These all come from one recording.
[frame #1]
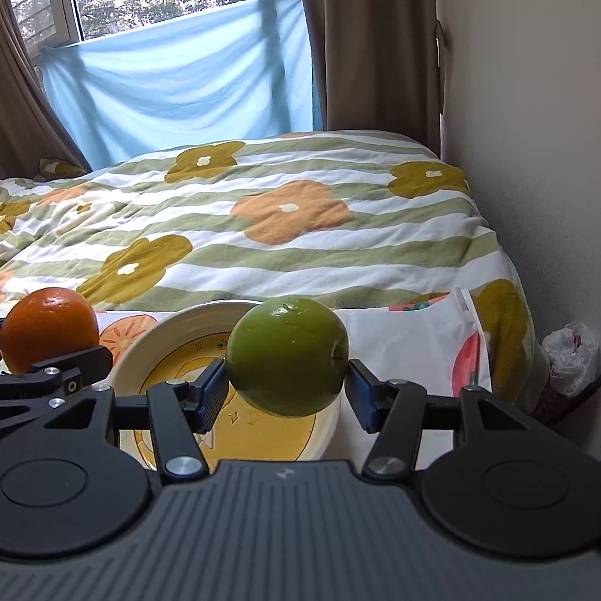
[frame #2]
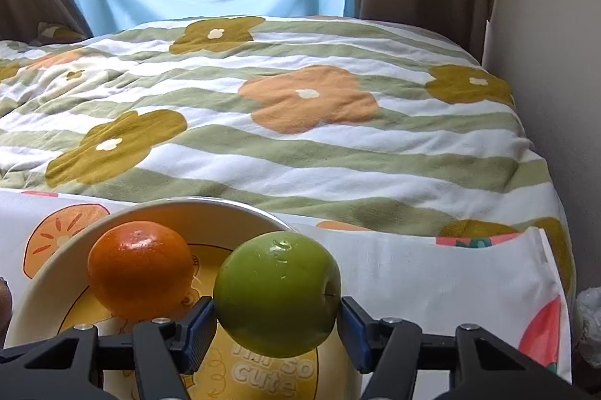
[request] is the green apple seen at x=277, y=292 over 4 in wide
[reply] no
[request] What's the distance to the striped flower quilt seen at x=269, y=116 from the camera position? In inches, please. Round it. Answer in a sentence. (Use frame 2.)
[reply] I'd say 26 in.
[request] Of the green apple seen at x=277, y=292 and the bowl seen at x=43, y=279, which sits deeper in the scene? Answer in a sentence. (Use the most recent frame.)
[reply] The bowl is deeper.
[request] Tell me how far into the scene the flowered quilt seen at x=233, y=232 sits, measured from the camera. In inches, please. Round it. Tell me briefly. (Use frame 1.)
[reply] Looks like 31 in.
